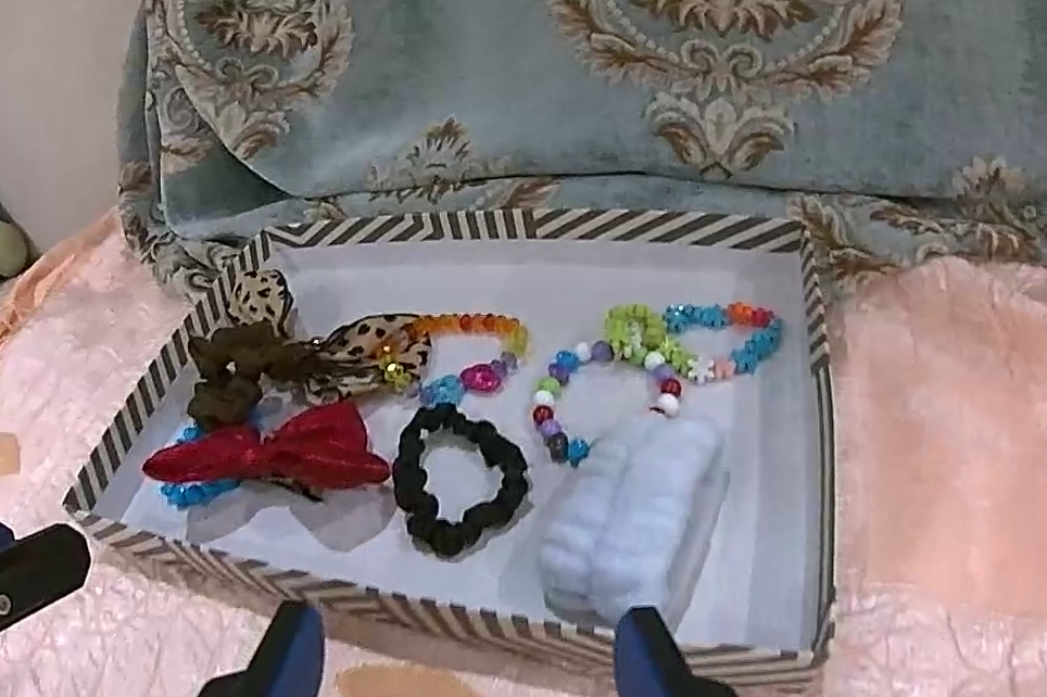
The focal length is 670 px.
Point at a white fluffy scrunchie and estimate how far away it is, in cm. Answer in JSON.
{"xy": [628, 530], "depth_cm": 20.7}
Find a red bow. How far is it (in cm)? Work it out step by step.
Location: (319, 452)
Edges: (174, 483), (367, 440)
Span in the image = √((367 - 174)² + (483 - 440)²) = 198 px
Real span ≈ 9.0 cm
Distance from the camera = focal length × real span / span in the image = 670 × 9.0 / 198 = 30.5 cm
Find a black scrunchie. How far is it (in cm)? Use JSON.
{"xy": [416, 501], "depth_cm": 26.5}
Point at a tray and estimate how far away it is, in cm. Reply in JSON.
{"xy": [754, 623], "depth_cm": 21.0}
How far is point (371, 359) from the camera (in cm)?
32.9
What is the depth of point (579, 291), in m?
0.337
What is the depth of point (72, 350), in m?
0.446
